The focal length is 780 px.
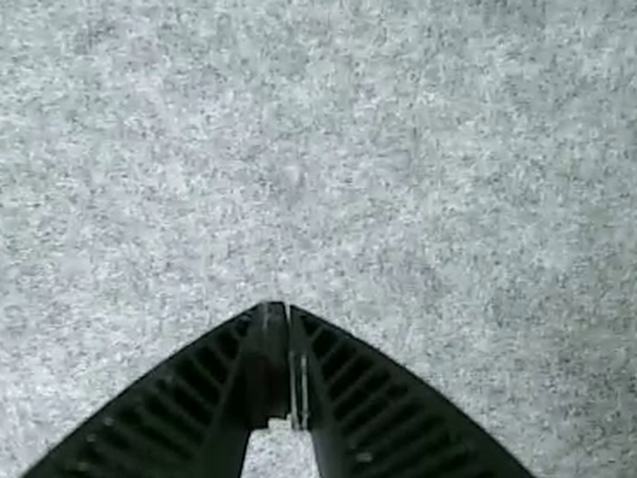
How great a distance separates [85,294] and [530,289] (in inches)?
4.95

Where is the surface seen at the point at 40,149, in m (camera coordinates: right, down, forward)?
(-0.073, -0.024, 0.205)

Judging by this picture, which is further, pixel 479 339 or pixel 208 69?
pixel 479 339

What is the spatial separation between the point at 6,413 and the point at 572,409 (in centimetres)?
17.1

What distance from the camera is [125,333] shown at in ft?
0.751

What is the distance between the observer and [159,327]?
22.8 centimetres

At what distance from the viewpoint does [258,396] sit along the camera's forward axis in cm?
12.1

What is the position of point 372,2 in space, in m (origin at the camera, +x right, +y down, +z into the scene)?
(0.013, -0.057, 0.187)

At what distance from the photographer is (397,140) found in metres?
0.203

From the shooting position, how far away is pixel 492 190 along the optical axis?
0.209 metres

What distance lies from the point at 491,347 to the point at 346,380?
12.6 centimetres

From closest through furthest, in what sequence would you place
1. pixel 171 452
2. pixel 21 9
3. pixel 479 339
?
pixel 171 452, pixel 21 9, pixel 479 339

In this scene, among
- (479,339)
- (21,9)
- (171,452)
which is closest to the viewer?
(171,452)

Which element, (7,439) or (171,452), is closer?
(171,452)

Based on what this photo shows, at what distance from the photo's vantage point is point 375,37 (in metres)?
0.191

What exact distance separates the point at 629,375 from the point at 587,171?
0.067 m

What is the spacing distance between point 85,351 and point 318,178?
8.7 centimetres

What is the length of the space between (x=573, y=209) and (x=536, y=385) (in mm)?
57

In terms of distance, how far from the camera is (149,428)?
10.0 centimetres

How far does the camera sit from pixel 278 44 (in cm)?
19.2

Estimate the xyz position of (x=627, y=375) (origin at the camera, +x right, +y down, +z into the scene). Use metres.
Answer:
(0.091, 0.040, 0.234)

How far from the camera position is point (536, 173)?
20.7 centimetres
